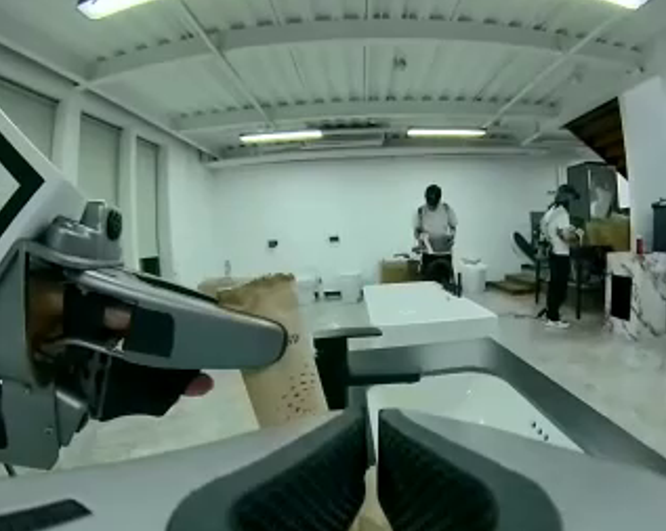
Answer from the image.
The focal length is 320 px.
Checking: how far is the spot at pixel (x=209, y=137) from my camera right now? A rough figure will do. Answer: 16ft
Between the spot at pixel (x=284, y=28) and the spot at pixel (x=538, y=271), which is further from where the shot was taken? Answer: The spot at pixel (x=538, y=271)
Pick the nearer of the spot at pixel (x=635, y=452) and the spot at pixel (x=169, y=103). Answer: The spot at pixel (x=635, y=452)
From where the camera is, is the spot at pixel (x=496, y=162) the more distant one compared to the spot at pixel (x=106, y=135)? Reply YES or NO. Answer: YES
